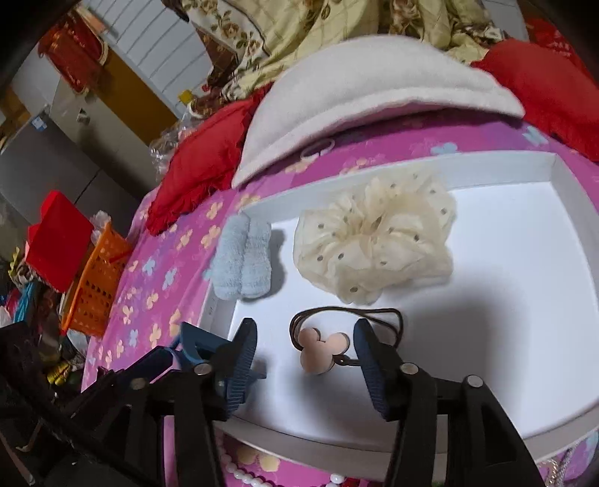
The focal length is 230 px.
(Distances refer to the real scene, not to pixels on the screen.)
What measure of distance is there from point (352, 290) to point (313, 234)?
5.3 centimetres

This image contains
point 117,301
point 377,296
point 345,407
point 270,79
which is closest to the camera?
point 345,407

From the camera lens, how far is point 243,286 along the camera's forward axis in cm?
17.9

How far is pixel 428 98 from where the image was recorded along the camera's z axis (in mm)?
172

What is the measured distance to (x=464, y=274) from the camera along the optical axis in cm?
12.7

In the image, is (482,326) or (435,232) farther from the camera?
(435,232)

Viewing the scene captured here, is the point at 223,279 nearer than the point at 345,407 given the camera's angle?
No

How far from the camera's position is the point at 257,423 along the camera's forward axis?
0.145 meters

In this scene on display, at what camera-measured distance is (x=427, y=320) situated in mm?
127

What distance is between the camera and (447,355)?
0.111m

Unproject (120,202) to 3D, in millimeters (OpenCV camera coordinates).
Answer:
(-1063, -378, 1009)

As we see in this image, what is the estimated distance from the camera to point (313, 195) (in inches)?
8.10

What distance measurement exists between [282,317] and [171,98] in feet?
4.072

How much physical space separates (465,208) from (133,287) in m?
0.549

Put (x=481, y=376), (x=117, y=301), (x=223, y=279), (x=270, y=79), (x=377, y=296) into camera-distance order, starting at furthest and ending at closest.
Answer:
(x=270, y=79), (x=117, y=301), (x=223, y=279), (x=377, y=296), (x=481, y=376)

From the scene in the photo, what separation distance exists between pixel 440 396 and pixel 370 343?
0.130 ft

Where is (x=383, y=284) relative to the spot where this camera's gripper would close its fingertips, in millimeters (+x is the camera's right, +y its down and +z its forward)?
(48, -26, 4)

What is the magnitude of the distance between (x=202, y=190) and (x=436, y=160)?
38.2 cm

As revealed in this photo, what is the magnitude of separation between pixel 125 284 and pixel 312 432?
51.1cm

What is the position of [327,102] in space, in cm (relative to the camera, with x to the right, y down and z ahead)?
(3.0, -19.6, 22.6)

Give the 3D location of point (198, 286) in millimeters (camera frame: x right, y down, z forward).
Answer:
(-126, 25, 262)

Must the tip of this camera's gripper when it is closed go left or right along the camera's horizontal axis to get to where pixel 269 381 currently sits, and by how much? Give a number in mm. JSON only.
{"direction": "left", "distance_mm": 26}

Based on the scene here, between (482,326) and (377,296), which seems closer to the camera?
(482,326)

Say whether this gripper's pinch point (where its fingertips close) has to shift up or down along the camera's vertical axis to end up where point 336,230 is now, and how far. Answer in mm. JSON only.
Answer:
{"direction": "up", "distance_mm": 62}

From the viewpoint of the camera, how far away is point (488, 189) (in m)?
0.140

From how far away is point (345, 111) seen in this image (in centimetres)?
22.0

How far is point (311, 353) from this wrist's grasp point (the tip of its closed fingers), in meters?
0.029
